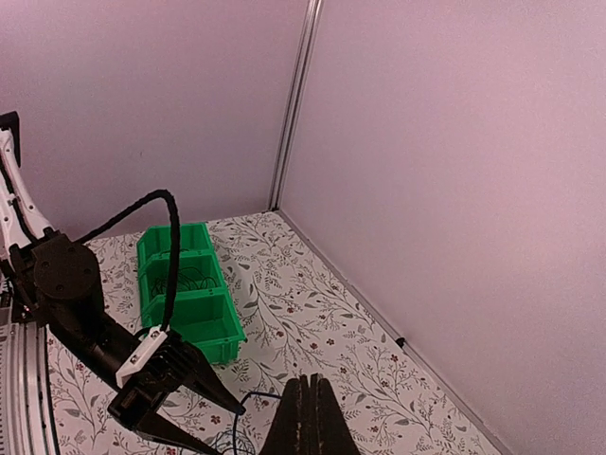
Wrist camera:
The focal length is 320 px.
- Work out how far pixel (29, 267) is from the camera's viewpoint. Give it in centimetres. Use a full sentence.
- The depth of pixel (29, 267) is 24.4 centimetres.
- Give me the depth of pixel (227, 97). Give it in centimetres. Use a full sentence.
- In camera coordinates, pixel (227, 97) has a depth of 81.5 centimetres.
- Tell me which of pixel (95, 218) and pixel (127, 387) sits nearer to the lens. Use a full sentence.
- In the comparison between pixel (95, 218) and pixel (127, 387), the closer to the camera is pixel (127, 387).
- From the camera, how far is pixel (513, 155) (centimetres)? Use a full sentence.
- The distance from the camera to pixel (513, 155) is 44.9 centimetres.
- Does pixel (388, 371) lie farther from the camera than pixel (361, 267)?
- no
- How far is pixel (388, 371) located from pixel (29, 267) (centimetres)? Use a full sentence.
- Going straight from pixel (388, 371) to pixel (29, 267) covers 63.8 centimetres.
